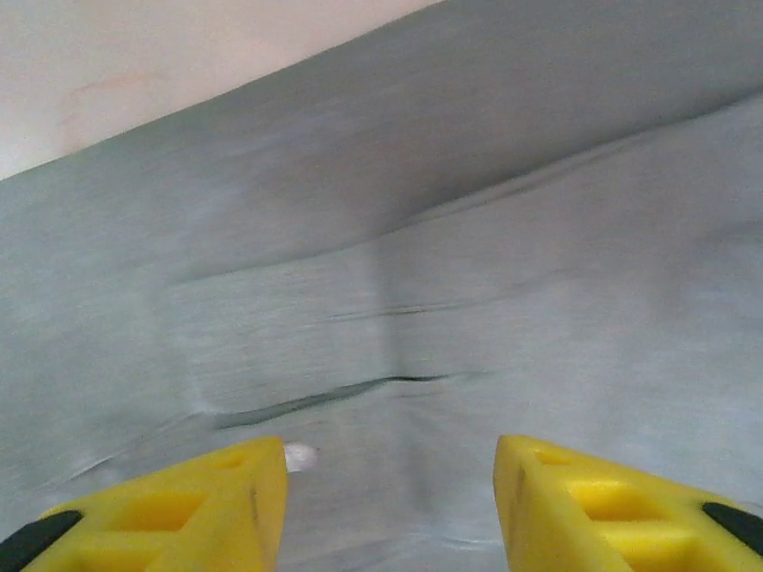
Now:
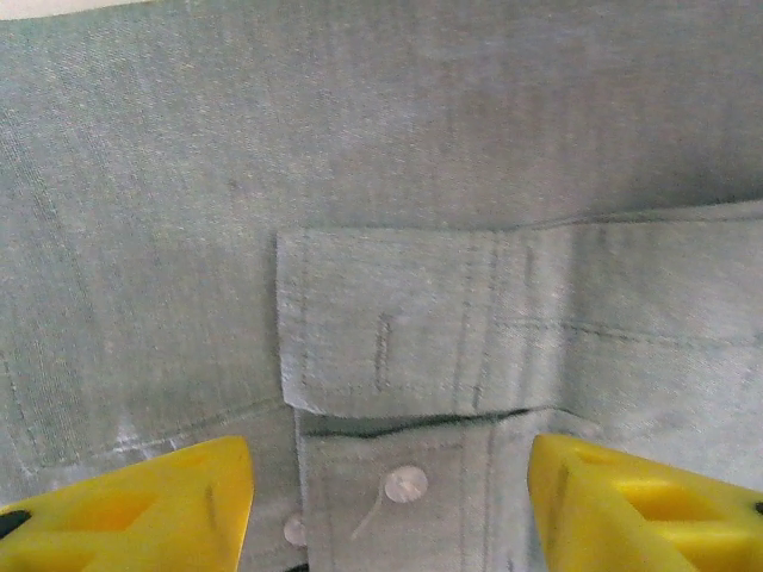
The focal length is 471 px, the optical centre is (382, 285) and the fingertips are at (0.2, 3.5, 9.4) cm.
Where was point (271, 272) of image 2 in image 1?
[162, 319]
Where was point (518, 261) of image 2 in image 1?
[334, 274]
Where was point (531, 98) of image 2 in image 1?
[307, 164]
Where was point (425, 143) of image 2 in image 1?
[245, 209]
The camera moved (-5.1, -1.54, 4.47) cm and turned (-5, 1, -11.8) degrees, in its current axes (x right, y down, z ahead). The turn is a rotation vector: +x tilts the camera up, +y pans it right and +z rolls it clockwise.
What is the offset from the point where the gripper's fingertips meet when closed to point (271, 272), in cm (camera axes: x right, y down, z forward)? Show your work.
Same point in image 1: (162, 319)
Lens distortion: small
Without the rotation = (162, 319) rotated by (5, -1, 11.8) degrees = (153, 231)
Disparity in x = 153 - 271 = -118 px
Pixels from centre = 153 - 382 = -229 px
Depth = (focal length * move right - pixels from centre * move ahead) / disparity = (471 * (-5.1) - (-229) * 4.47) / (-118) = (-2402.1 - (-1023.63)) / (-118) = -1378.47 / (-118) = 11.7 cm
Right of the camera = (x - centre x) * depth / focal length = (271 - 382) * 11.7 / 471 = -2.8 cm
Down from the camera = (y - centre y) * depth / focal length = (272 - 285) * 11.7 / 471 = -0.3 cm
From the fingertips = (right, down, depth) - fingertips = (-2.8, -0.3, 11.7) - (0.2, 3.5, 9.4) = (-3.0, -3.8, 2.3) cm
Between the fingers? no
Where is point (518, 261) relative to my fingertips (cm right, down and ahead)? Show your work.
Same point in image 1: (334, 274)
Lens distortion: small
Without the rotation = (334, 274) rotated by (5, -1, 11.8) degrees = (333, 222)
Disparity in x = 333 - 518 = -185 px
Pixels from centre = 333 - 382 = -49 px
Depth = (focal length * move right - pixels from centre * move ahead) / disparity = (471 * (-5.1) - (-49) * 4.47) / (-185) = (-2402.1 - (-219.03)) / (-185) = -2183.07 / (-185) = 11.8 cm
Right of the camera = (x - centre x) * depth / focal length = (518 - 382) * 11.8 / 471 = 3.4 cm
Down from the camera = (y - centre y) * depth / focal length = (261 - 285) * 11.8 / 471 = -0.6 cm
From the fingertips = (right, down, depth) - fingertips = (3.4, -0.6, 11.8) - (0.2, 3.5, 9.4) = (3.2, -4.1, 2.4) cm
Between the fingers? no
